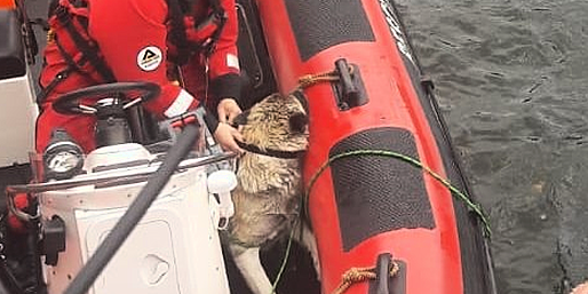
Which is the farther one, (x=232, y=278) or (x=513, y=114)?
(x=513, y=114)

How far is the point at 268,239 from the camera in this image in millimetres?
3964

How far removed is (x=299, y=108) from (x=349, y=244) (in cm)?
61

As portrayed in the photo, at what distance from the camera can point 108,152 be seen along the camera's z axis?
131 inches

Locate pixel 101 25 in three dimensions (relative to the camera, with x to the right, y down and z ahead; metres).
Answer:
(-0.55, -0.34, 3.58)

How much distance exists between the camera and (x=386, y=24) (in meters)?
4.35

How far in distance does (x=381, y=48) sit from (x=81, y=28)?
107 cm

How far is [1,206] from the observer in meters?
4.32

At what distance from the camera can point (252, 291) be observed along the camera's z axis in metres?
3.91

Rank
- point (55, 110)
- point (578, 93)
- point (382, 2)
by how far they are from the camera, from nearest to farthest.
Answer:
point (55, 110) → point (382, 2) → point (578, 93)

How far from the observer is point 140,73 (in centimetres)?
360

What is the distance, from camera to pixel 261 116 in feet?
13.1

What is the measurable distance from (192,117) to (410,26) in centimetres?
255

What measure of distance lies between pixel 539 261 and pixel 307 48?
118 centimetres

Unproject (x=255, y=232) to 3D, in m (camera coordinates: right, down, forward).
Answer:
(-0.12, 0.27, 3.93)

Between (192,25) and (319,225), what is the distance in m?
0.71

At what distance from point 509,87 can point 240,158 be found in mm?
1973

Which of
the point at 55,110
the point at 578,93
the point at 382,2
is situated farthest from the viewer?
the point at 578,93

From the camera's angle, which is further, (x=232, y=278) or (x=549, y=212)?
(x=549, y=212)

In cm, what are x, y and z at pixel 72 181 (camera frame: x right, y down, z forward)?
(-57, 9, 320)

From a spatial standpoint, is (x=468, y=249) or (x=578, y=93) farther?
(x=578, y=93)

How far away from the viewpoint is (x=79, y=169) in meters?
3.29

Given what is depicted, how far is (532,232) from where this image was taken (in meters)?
4.68
